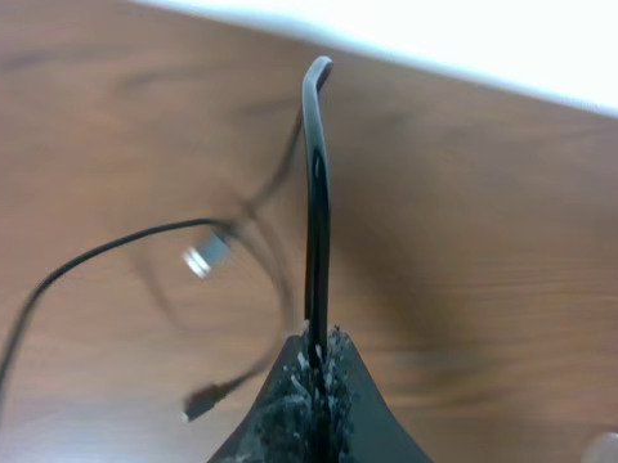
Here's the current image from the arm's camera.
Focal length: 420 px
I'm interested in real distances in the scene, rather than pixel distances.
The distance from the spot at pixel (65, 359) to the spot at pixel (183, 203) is 6 inches.
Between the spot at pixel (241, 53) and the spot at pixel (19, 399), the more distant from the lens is the spot at pixel (241, 53).
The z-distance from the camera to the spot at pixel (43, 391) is 12 inches.
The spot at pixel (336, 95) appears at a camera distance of 17 inches.
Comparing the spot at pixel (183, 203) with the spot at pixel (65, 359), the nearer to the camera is the spot at pixel (65, 359).
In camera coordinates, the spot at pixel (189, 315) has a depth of 13 inches.
